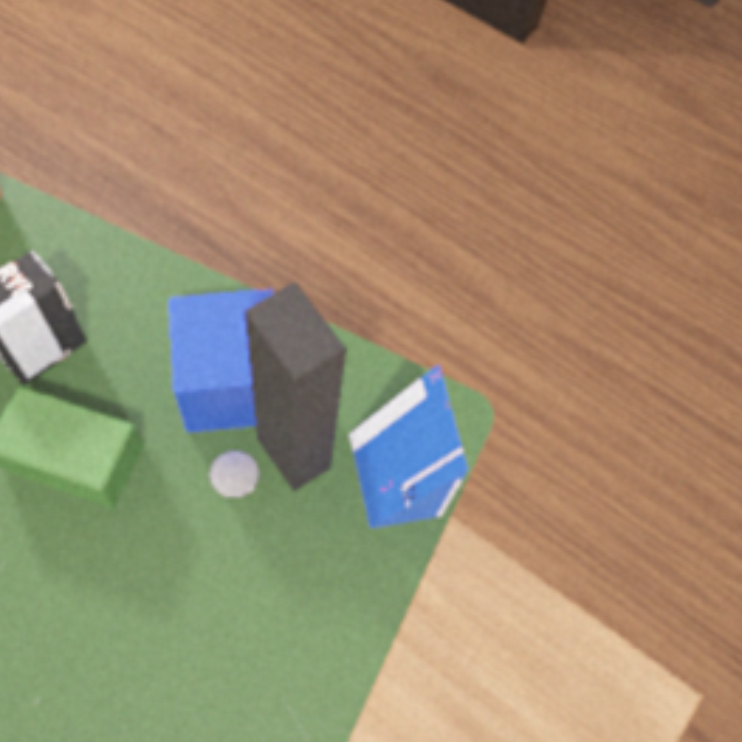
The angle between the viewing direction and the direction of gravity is 26 deg.
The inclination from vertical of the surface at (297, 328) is 90 deg.
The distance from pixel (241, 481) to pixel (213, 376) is 0.06 meters.
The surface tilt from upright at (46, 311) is 1 deg.
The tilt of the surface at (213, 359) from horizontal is 0 deg.
